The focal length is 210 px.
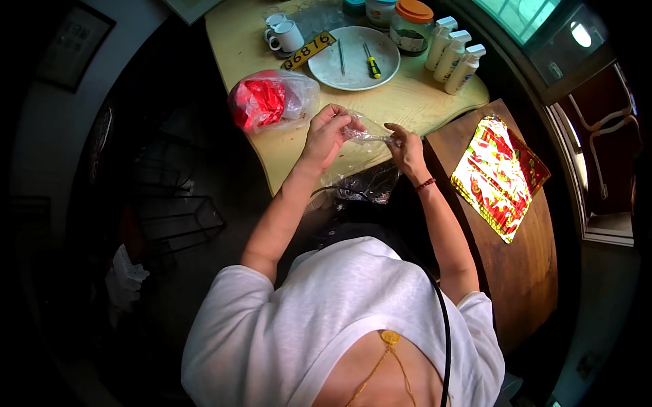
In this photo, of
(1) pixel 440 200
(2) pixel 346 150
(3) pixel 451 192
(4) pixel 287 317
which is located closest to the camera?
(4) pixel 287 317

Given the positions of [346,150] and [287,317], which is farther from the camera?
[346,150]

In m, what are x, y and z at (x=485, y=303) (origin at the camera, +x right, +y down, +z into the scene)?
(0.241, 0.156, 0.222)

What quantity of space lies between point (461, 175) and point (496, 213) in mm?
154

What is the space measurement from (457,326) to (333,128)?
32.8 centimetres

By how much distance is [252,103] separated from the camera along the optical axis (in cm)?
40.7

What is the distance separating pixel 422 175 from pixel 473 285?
0.739 feet

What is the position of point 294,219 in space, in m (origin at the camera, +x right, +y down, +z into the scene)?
(-0.058, 0.031, 0.363)

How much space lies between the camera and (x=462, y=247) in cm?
32.0

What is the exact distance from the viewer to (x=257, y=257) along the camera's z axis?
1.101 ft

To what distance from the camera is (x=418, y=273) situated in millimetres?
254

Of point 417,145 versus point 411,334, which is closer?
point 411,334

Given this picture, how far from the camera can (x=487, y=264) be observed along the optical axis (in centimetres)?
43.4

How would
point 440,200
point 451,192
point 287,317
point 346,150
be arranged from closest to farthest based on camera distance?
point 287,317 → point 440,200 → point 451,192 → point 346,150

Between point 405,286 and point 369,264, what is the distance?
0.057 metres

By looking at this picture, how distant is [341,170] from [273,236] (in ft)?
1.002

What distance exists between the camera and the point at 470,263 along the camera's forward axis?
0.307 meters

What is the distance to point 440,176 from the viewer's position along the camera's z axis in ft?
1.599

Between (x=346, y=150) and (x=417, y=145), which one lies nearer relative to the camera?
(x=417, y=145)

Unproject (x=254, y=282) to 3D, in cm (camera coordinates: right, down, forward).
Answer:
(-9.9, 11.0, 25.7)

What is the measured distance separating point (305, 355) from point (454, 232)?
0.321m

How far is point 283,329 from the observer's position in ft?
0.558

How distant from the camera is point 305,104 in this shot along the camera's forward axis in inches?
22.87
